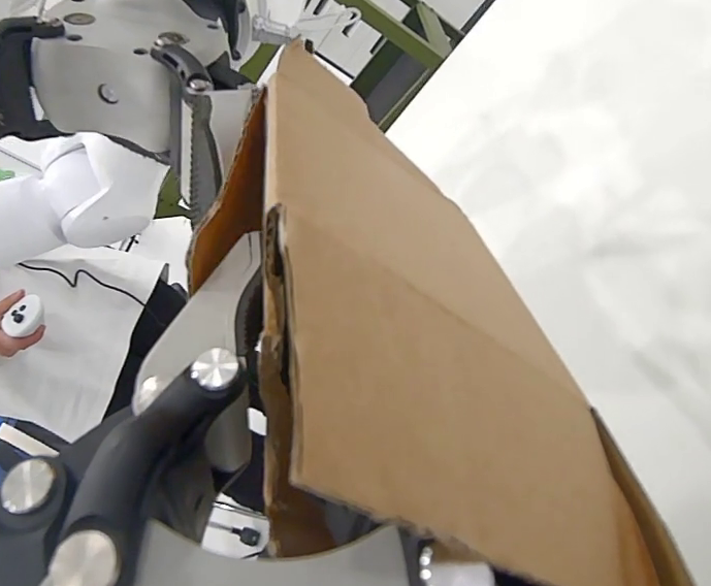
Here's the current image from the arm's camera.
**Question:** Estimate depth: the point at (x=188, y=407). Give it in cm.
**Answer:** 7.6 centimetres.

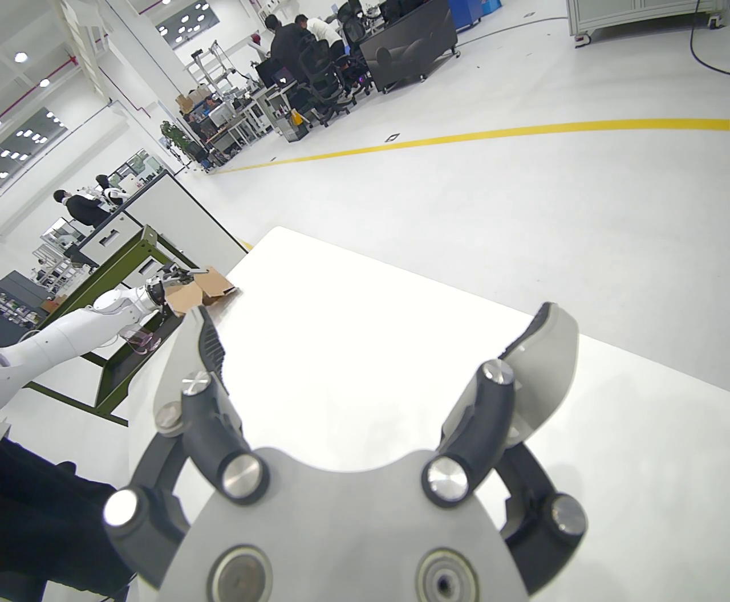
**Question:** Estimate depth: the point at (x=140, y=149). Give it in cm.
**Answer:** 509.7 centimetres.

